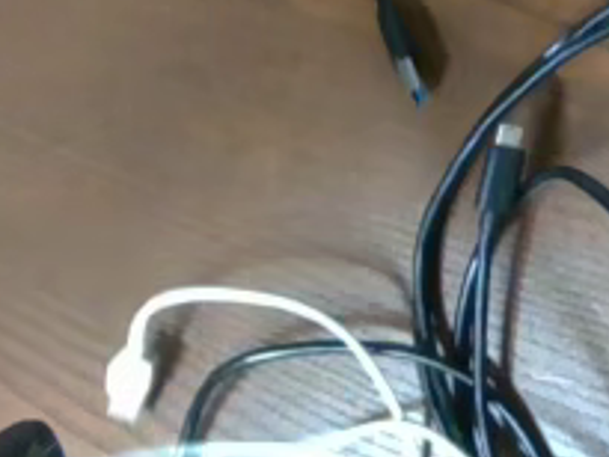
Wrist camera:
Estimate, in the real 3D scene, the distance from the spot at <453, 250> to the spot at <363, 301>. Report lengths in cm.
3.7
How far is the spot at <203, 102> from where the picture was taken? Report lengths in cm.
36.7
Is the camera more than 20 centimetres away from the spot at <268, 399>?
Yes.
